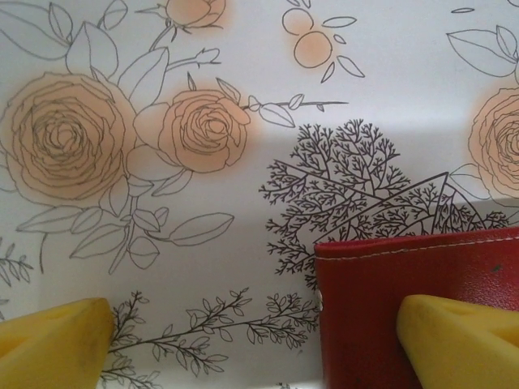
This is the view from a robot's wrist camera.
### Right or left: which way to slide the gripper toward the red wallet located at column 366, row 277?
Right

